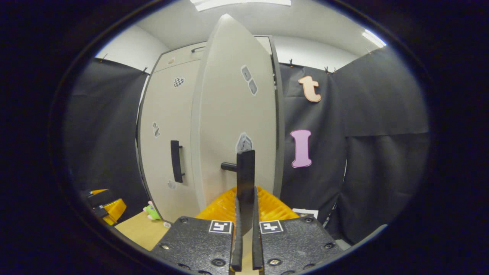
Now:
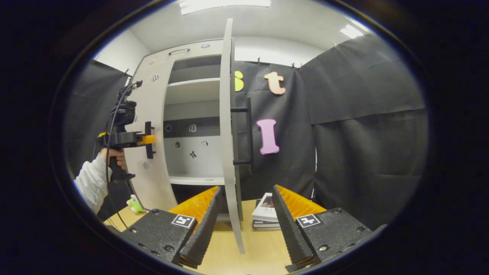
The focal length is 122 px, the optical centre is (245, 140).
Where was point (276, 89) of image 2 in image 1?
[312, 96]
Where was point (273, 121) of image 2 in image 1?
[308, 132]
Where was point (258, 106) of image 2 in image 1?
[292, 114]
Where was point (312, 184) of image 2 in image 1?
[336, 198]
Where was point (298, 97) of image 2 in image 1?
[333, 106]
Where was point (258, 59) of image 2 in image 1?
[290, 61]
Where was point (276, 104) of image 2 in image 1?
[311, 113]
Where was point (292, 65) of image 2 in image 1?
[326, 69]
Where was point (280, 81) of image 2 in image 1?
[315, 87]
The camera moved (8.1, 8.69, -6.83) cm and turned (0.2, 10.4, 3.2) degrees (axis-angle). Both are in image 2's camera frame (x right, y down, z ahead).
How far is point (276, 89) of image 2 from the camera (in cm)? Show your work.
Same point in image 1: (312, 96)
Lens distortion: too large to triangulate
Depth by eye ≈ 99.8 cm
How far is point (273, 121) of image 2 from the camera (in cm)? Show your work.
Same point in image 1: (308, 132)
Lens distortion: too large to triangulate
Depth by eye ≈ 96.8 cm
